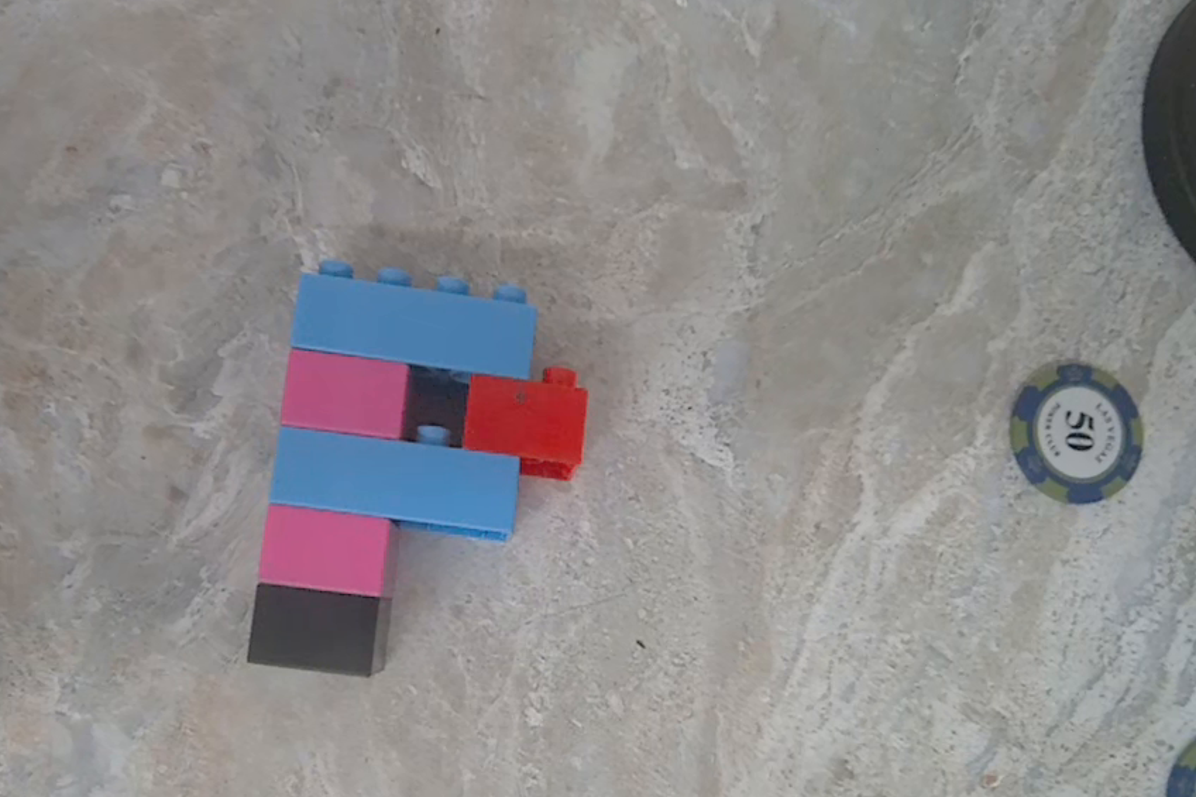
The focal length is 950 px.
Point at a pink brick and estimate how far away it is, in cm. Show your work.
Position in the image: (332, 553)
Edge pixels: (263, 543), (388, 558)
Apparent size = sqrt((388 - 263)**2 + (558 - 543)**2) = 126 px
Real size ~ 3.2 cm
Depth = focal length * real size / apparent size = 950 * 3.2 / 126 = 24.1 cm
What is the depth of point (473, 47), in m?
0.29
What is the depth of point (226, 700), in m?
0.27
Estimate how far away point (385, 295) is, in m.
0.25
